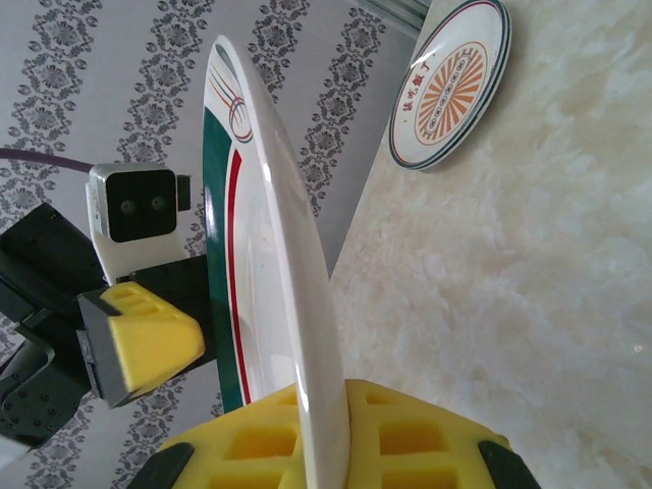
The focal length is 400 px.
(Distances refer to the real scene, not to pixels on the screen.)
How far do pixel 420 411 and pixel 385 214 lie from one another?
1.639 feet

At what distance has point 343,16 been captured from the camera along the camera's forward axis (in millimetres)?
647

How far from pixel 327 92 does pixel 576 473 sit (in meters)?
0.60

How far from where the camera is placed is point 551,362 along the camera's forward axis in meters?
0.28

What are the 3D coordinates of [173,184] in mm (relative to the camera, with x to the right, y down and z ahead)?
(-92, -39, 242)

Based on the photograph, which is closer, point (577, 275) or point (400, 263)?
point (577, 275)

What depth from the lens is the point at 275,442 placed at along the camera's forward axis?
71mm

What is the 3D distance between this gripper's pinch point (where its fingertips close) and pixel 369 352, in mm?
422

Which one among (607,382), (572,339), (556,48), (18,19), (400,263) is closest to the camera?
(607,382)

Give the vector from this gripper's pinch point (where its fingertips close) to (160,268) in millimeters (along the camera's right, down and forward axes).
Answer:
(-100, -24, 146)

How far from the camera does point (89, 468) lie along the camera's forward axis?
2.316 feet

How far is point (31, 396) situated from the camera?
0.912ft

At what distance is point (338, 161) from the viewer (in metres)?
0.70

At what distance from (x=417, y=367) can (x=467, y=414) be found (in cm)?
8.1

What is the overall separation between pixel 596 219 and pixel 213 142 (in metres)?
0.26

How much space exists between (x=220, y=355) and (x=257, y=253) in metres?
0.08

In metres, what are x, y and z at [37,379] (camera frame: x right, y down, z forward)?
(-0.200, 0.091, 0.275)

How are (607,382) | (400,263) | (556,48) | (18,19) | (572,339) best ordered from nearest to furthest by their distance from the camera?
(607,382) < (572,339) < (556,48) < (400,263) < (18,19)

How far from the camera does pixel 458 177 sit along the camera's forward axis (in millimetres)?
432

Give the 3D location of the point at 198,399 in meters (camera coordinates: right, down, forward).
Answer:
(-0.237, 0.279, 0.737)

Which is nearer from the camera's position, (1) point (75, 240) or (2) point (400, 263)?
(1) point (75, 240)

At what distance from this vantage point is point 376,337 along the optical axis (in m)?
0.50

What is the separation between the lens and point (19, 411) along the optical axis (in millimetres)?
279

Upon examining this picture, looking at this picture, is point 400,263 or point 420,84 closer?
point 400,263

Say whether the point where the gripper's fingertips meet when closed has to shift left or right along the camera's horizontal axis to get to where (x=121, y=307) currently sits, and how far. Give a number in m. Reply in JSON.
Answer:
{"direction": "left", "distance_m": 0.094}

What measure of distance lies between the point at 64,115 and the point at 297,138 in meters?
0.34

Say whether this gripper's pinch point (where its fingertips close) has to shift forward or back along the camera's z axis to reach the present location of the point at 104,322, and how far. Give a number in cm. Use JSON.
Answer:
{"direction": "forward", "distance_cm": 8.4}
